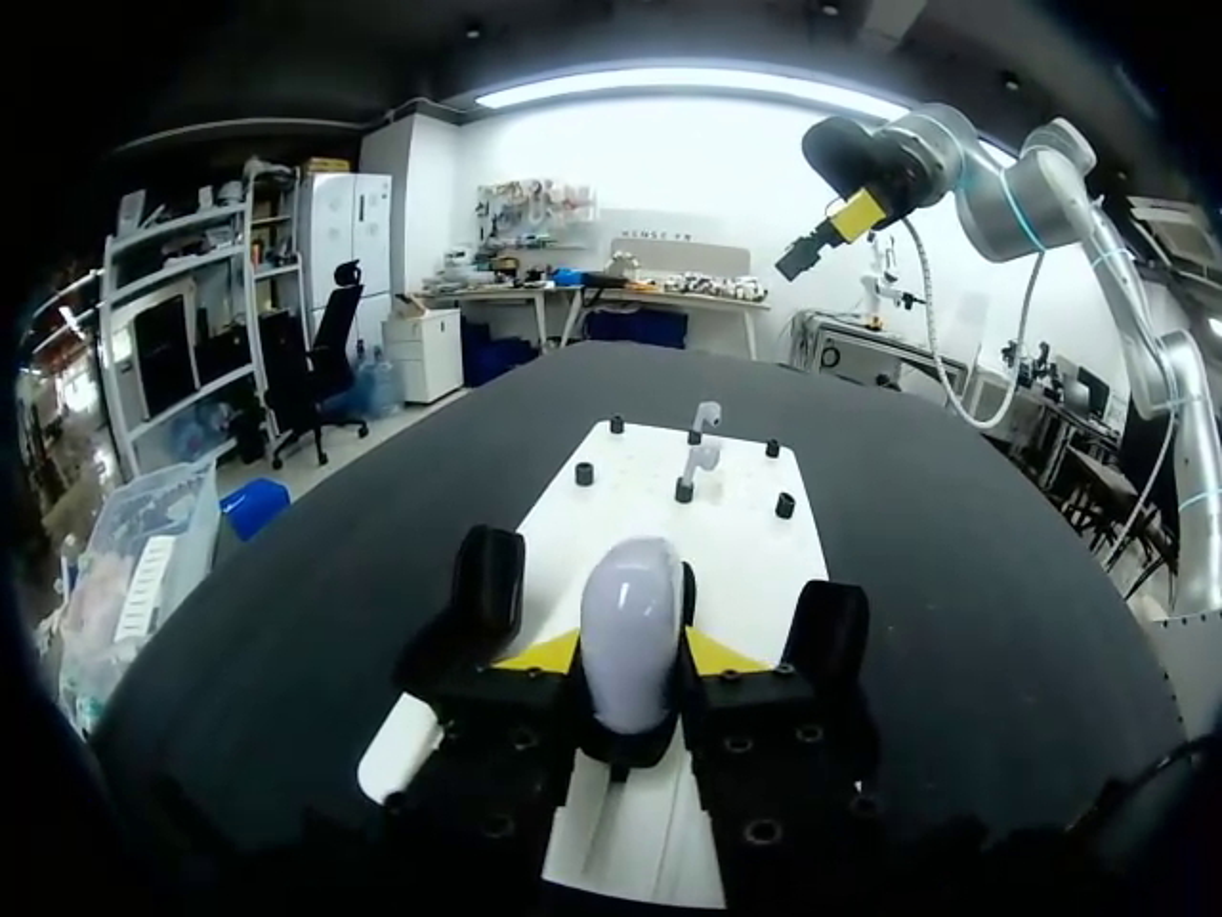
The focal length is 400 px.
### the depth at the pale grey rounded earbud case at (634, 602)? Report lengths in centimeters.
9.2

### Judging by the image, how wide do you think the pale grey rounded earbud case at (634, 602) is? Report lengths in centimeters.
2.4

